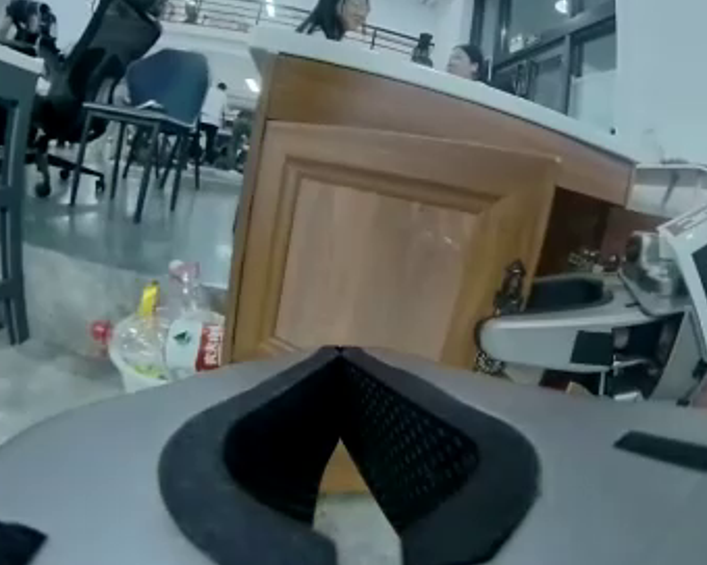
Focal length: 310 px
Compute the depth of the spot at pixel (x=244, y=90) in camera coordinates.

477.5 centimetres

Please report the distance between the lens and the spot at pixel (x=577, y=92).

274.1 centimetres

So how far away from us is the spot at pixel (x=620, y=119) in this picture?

203.0 centimetres

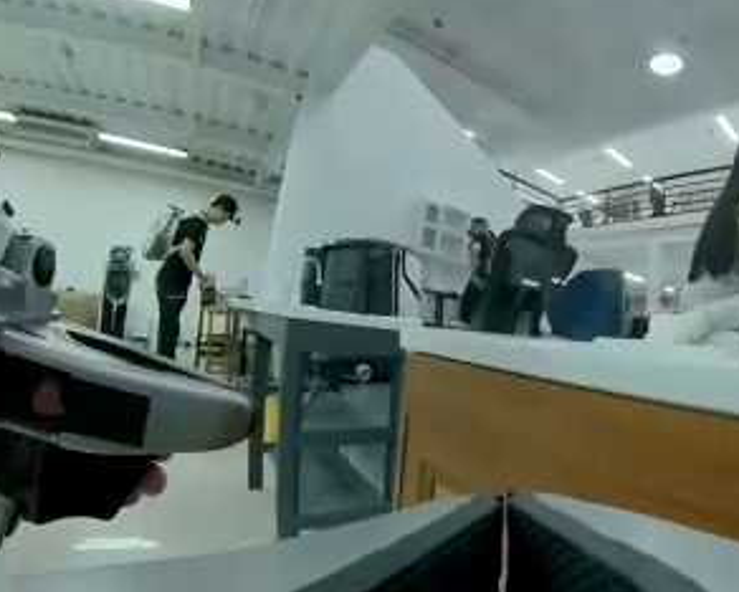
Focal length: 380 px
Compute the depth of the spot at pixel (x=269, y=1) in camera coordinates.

255.1 centimetres

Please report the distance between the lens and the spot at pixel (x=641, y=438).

16.7 centimetres

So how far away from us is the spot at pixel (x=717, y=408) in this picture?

12.9 centimetres

